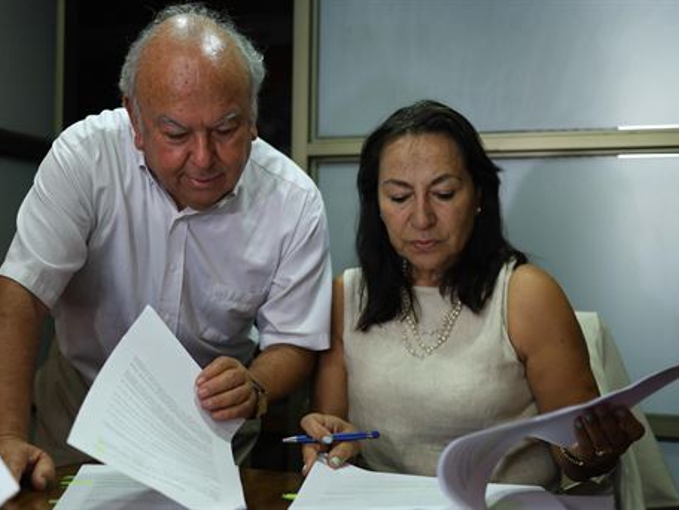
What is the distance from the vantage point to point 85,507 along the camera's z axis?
3.19ft

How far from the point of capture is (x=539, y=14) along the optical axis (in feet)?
9.05

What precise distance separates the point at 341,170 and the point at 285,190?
129cm

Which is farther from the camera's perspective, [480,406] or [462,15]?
[462,15]

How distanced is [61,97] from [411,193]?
249 centimetres

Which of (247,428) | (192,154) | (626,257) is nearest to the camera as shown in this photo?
(192,154)

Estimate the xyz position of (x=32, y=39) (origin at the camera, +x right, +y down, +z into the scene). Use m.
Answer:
(-1.21, -0.85, 3.40)

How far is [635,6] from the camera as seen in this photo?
2661mm

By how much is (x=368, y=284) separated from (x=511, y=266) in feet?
0.82

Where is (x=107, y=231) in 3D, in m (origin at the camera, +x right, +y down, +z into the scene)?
(-0.42, -0.04, 1.57)

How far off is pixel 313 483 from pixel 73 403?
0.86 meters

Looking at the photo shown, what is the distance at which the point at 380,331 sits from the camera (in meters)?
1.50

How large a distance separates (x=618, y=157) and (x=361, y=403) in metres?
1.58

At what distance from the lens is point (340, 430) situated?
1310 mm

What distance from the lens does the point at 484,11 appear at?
280cm

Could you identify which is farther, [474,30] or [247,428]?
[474,30]

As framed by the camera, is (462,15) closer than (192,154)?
No

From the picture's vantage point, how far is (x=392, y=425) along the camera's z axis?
143cm

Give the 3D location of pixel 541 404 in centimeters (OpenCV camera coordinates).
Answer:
(32, 24, 139)

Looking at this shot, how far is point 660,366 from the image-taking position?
266 centimetres

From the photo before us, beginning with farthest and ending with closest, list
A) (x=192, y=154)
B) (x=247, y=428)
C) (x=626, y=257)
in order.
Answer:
(x=626, y=257), (x=247, y=428), (x=192, y=154)

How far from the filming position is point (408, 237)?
1.45 meters

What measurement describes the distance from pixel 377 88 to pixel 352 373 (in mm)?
1590
